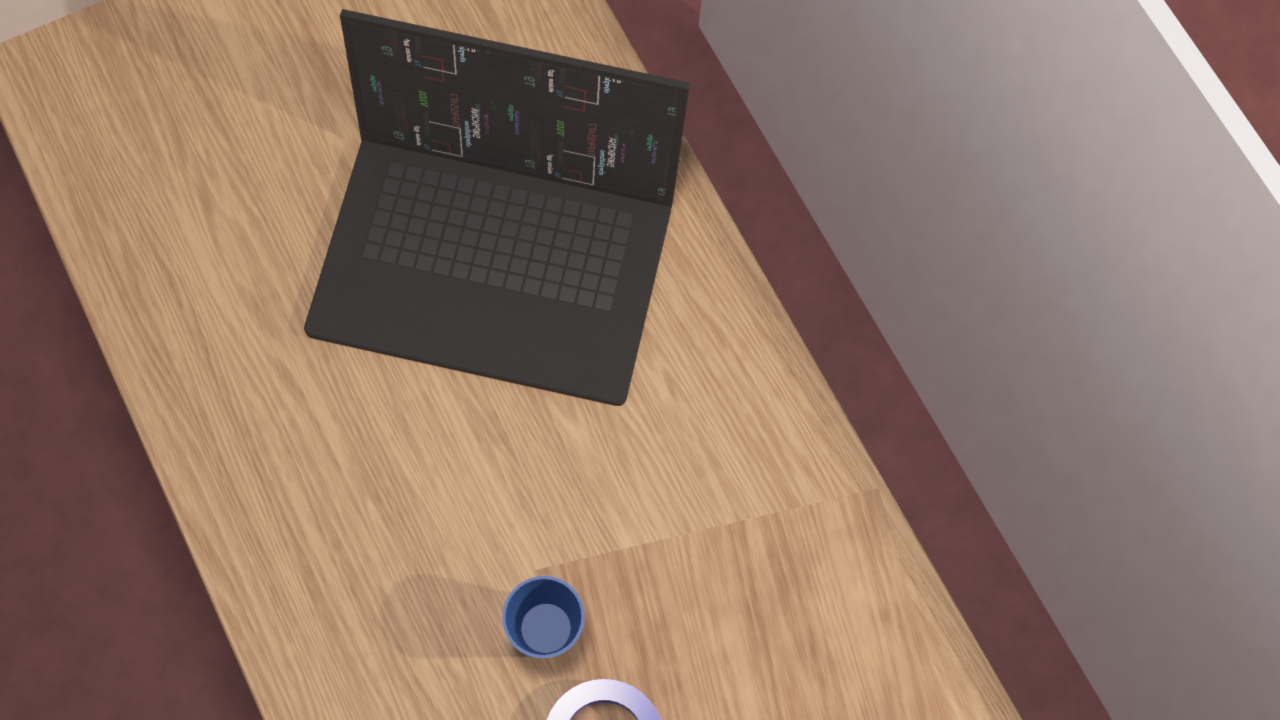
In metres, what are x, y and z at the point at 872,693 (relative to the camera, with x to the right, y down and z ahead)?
(0.224, 0.321, 1.513)

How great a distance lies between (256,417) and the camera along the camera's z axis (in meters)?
1.583

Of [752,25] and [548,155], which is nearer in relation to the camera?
[548,155]

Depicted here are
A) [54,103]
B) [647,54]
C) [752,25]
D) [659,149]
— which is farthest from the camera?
[647,54]

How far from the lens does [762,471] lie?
1579 millimetres

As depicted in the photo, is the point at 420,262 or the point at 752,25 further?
the point at 752,25

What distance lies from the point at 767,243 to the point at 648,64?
1.172ft

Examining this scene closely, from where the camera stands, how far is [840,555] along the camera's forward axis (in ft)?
5.099

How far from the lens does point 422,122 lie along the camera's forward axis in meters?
1.613

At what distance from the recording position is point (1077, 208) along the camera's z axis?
1618mm

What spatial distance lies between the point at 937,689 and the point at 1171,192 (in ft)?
1.697

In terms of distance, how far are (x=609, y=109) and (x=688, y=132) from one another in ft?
3.167

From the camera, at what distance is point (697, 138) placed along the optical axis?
2.474 m

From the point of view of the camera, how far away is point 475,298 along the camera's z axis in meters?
1.616

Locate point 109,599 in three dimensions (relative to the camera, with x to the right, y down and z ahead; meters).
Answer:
(-0.752, 0.340, 2.228)

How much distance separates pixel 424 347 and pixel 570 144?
0.254 m

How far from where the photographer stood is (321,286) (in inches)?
63.62
